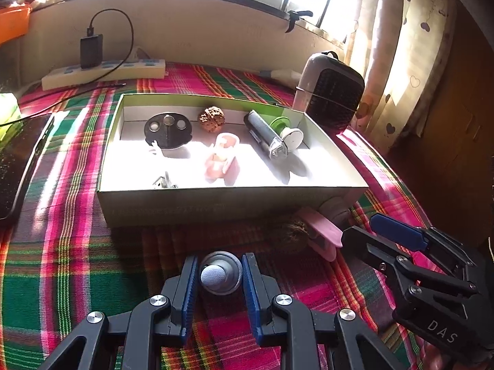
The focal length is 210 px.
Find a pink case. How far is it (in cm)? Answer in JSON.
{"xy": [223, 160], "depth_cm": 18.5}
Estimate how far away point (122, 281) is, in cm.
11.3
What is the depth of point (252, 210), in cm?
15.4
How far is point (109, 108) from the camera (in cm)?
23.1
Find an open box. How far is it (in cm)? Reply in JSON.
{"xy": [230, 203], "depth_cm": 14.0}
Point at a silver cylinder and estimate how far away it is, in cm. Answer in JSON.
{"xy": [266, 138], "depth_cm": 21.1}
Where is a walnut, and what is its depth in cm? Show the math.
Position in the image: (211, 119)
Endpoints: (203, 129), (222, 110)
Size in pixels = sqrt((222 - 203)^2 + (129 - 110)^2) = 27 px
Actual size: about 2.8 cm
Depth = focal length * actual size / size in pixels = 210 * 2.8 / 27 = 21.8 cm
